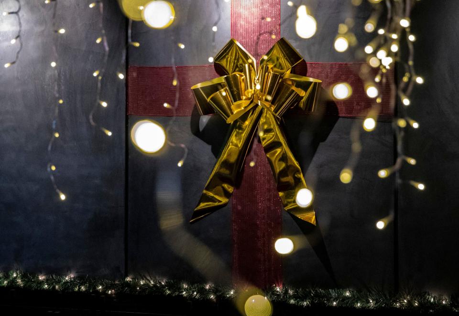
max dimension of the gold bow at <251, 114>:
408 mm
bigger one among the bow tail at <228, 165> and the horizontal red ribbon at <163, 87>:
the horizontal red ribbon
the bow tail at <228, 165> measured width:
60 mm
the horizontal red ribbon at <163, 87>_width:
135 mm
camera range to the gold bow at <251, 114>:
903 mm
